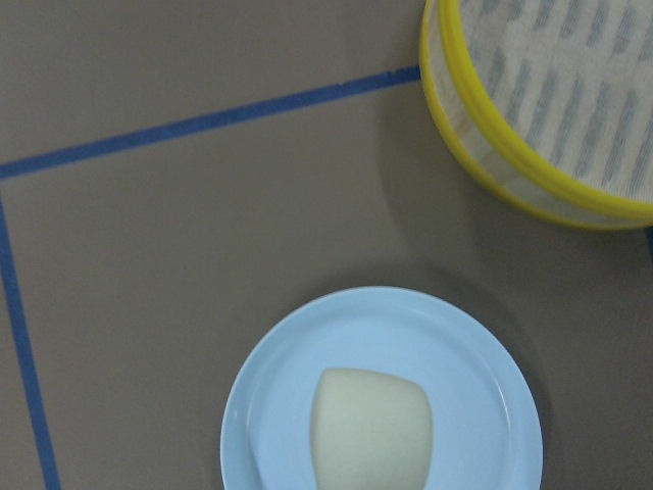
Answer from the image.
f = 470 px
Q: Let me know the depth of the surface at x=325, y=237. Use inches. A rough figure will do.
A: 13 inches
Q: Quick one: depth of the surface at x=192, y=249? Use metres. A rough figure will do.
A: 0.33 metres
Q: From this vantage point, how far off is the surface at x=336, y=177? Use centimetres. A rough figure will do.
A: 33 centimetres
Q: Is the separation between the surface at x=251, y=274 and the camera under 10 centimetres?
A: nope
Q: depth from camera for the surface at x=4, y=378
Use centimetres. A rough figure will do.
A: 34 centimetres
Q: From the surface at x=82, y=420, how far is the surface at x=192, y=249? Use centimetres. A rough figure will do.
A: 14 centimetres
